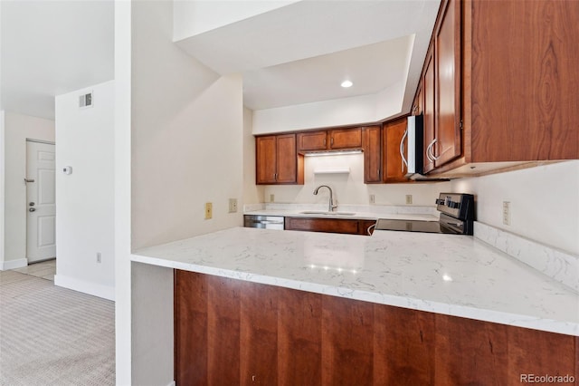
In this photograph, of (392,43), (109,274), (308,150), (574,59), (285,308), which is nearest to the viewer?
(574,59)

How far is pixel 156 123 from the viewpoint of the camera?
134 cm

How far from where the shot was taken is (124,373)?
4.11 ft

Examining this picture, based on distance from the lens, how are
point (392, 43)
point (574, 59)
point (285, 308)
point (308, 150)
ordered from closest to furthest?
1. point (574, 59)
2. point (285, 308)
3. point (392, 43)
4. point (308, 150)

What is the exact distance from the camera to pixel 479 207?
5.46 ft

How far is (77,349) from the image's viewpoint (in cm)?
192

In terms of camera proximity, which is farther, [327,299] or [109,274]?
[109,274]

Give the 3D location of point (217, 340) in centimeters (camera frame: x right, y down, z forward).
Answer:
(-38, 77, 133)

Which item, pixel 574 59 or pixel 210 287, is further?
pixel 210 287

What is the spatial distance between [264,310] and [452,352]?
0.76 meters

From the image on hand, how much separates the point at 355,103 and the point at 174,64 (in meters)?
2.51

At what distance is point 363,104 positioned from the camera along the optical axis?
3322mm

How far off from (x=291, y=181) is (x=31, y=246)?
4.23m

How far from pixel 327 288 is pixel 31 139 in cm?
528

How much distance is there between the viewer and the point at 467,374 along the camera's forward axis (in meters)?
0.87

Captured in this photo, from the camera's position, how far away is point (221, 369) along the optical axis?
4.34 feet

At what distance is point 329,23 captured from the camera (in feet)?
4.13

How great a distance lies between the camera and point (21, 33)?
1997 millimetres

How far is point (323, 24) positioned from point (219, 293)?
1.47m

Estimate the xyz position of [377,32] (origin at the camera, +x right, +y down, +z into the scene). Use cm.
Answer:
(47, -85, 134)

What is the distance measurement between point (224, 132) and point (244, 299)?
1180mm

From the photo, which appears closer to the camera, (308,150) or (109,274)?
(109,274)

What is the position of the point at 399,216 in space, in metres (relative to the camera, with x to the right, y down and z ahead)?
(1.39, 0.29, 3.21)
